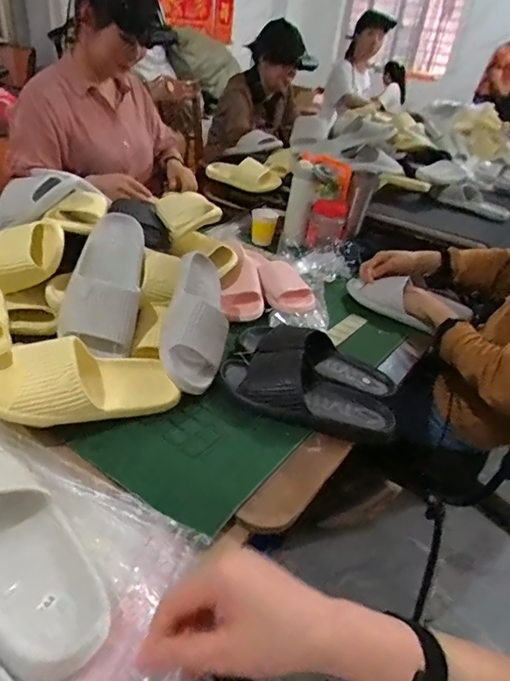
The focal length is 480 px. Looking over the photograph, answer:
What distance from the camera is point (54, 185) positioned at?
32.52 inches

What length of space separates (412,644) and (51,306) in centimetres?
66.2

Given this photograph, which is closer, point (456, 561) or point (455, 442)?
point (455, 442)

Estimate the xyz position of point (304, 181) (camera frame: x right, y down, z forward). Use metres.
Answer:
(0.140, -0.445, 1.333)

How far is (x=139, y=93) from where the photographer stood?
152.4 cm

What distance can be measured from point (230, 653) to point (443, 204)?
173.8 cm

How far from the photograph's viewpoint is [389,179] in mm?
1682

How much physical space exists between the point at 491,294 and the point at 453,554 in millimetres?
783

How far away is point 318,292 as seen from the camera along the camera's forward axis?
1.13 metres

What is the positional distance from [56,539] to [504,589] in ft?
4.72

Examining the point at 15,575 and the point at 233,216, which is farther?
the point at 233,216

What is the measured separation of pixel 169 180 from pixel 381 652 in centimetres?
146.7

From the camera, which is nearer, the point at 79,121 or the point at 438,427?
the point at 438,427

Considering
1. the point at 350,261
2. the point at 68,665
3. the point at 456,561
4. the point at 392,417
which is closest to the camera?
the point at 68,665

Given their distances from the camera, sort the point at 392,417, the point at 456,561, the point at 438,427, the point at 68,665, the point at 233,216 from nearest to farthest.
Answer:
1. the point at 68,665
2. the point at 392,417
3. the point at 438,427
4. the point at 456,561
5. the point at 233,216

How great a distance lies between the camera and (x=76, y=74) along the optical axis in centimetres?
130.0

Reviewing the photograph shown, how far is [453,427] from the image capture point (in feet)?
3.50

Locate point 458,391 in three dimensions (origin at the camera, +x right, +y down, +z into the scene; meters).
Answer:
(0.433, 0.109, 1.012)

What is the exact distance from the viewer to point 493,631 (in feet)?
4.43

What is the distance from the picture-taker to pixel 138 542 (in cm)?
47.7

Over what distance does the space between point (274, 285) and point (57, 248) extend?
0.43 meters

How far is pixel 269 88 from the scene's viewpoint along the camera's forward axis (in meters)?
2.07

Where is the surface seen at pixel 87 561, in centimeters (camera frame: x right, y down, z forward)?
(-15.7, 20.7, 44.5)
